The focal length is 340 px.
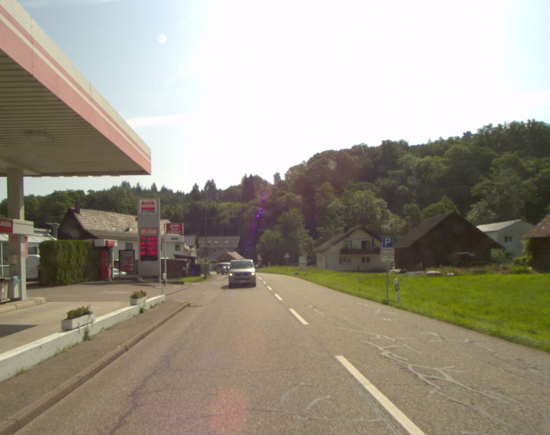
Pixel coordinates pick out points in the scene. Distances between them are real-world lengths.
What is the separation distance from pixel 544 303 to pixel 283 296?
1178 cm

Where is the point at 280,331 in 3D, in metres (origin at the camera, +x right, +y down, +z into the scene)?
(0.12, 3.06, 8.88)

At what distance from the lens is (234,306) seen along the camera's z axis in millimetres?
13243

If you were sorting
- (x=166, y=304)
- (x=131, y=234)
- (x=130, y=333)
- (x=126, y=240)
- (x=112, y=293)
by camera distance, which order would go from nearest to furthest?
(x=130, y=333) → (x=166, y=304) → (x=112, y=293) → (x=126, y=240) → (x=131, y=234)

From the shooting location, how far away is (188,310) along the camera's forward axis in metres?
12.0

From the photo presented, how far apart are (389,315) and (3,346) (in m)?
11.4

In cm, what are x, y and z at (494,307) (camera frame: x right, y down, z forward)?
(890, 374, 1458)

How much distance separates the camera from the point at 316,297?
19.2 metres

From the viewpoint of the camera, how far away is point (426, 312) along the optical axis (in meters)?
14.3

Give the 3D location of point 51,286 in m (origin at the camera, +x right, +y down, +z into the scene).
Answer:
(-12.98, 3.89, 18.19)

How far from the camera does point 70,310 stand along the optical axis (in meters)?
10.1

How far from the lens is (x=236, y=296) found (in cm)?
1705

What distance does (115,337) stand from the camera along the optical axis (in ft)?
22.4

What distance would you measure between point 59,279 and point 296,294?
44.7ft

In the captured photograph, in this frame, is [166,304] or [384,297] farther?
[384,297]

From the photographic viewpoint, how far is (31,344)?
620 centimetres

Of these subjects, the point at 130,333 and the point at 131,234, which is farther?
the point at 131,234

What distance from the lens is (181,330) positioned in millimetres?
8277

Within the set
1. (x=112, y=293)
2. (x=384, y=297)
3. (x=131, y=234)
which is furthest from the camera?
(x=131, y=234)

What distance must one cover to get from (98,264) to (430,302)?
1970 cm

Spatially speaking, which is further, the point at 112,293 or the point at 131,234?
the point at 131,234

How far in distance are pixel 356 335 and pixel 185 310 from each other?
6221 millimetres

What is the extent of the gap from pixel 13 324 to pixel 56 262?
11476 mm
